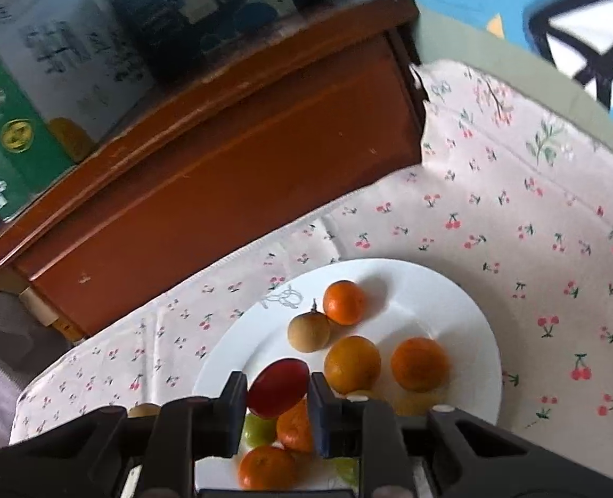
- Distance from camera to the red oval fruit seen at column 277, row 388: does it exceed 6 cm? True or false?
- true
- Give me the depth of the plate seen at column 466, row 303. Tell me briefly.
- Maybe 22.4 cm.
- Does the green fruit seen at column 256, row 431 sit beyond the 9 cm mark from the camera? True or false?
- true
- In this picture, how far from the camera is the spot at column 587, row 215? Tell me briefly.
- Depth: 18.8 cm.
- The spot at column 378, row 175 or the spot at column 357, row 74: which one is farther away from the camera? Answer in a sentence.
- The spot at column 378, row 175 is deeper.
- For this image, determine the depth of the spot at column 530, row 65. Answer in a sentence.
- It's roughly 18.1 cm from the lens.
